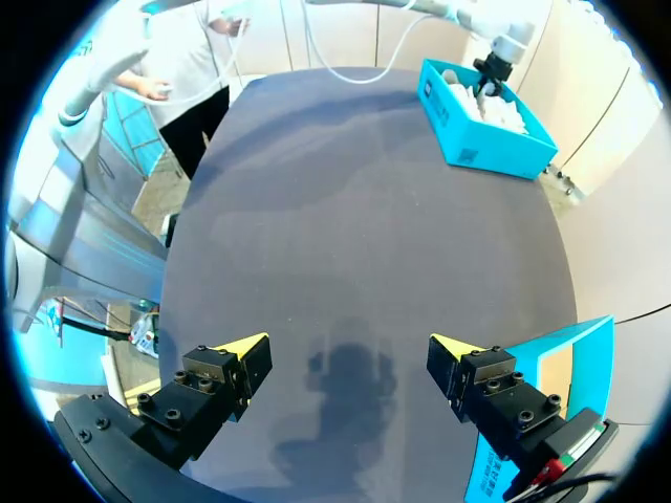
### Of the spot at 321,353 and the spot at 201,407, which sits deeper in the scene?
the spot at 321,353

### Measure the straight-line distance from the spot at 436,125 to the spot at 421,246.
34.7 centimeters

### Is the spot at 501,312 less than 51 centimeters out from the lens? (yes/no)
yes

### How far does the spot at 194,262 lie from the point of view of this shot?
37.3 centimeters

### is the spot at 428,248 nearer to camera compared to the spot at 436,125
(yes/no)
yes

